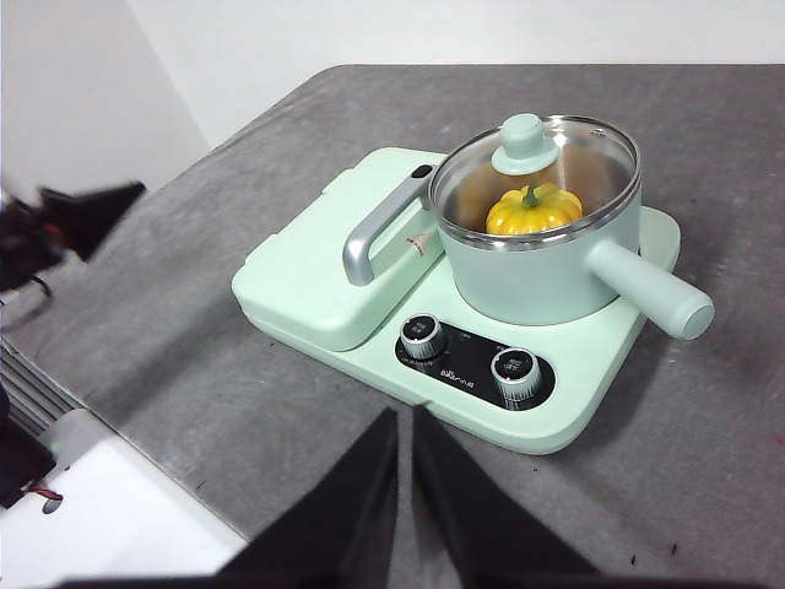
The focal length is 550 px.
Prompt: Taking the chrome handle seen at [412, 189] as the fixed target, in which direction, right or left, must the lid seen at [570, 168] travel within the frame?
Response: Left.

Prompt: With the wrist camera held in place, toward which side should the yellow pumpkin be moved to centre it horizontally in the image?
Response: Left.

